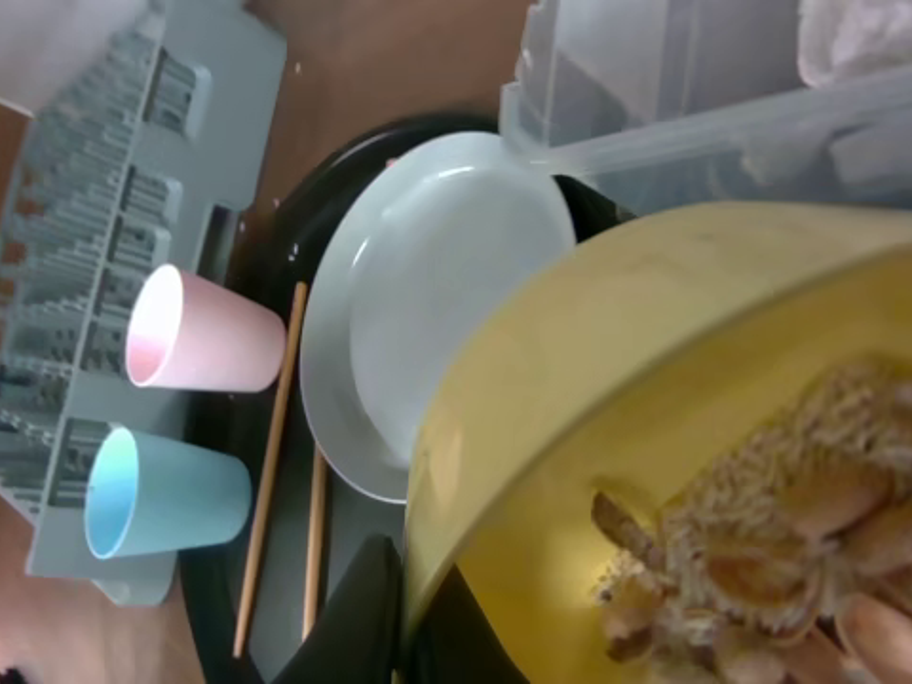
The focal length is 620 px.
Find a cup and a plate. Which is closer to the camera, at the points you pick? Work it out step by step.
Cup: at (170, 487), depth ~ 36.2 cm
Plate: at (456, 227), depth ~ 32.8 cm
Depths: 32.8 < 36.2
Answer: plate
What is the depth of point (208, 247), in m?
0.49
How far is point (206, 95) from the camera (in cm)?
49.2
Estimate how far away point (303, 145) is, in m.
0.48
